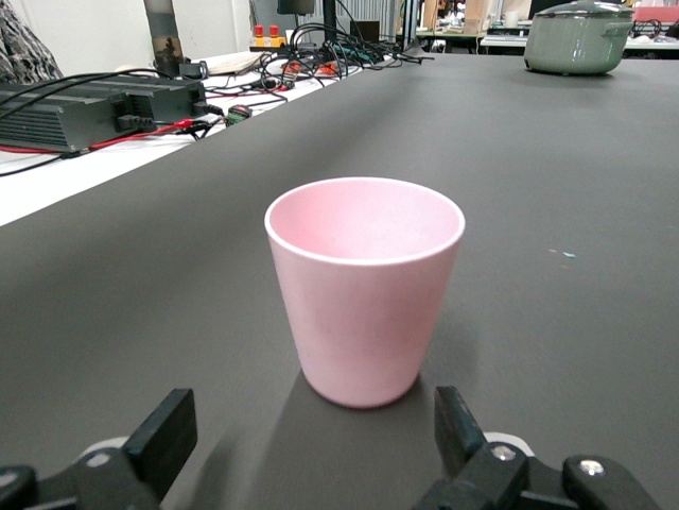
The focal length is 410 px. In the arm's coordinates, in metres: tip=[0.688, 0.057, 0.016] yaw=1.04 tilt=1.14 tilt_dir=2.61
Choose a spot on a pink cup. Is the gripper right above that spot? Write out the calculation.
Pink cup: at (364, 247)
Where the gripper would land: (318, 432)
Offset right in the image ~ 0.022 m
Offset up in the image ~ 0.060 m
Image right, in the arm's axes = (cos(yaw), sin(yaw)) = (cos(1.04), sin(1.04)) = (0.506, 0.862)
Image up, in the arm's axes = (-sin(yaw), cos(yaw)) = (-0.862, 0.506)
Move = offset right * image right + offset up * image up = 0.022 * (0.506, 0.862) + 0.060 * (-0.862, 0.506) = (-0.041, 0.049) m
Goal = tip + move = (0.688, 0.057) + (-0.041, 0.049) = (0.647, 0.106) m
Distance to move = sqrt((-0.041)**2 + 0.049**2) = 0.064 m
Lined up (within 0.02 m)? 0.064 >= 0.02, so no
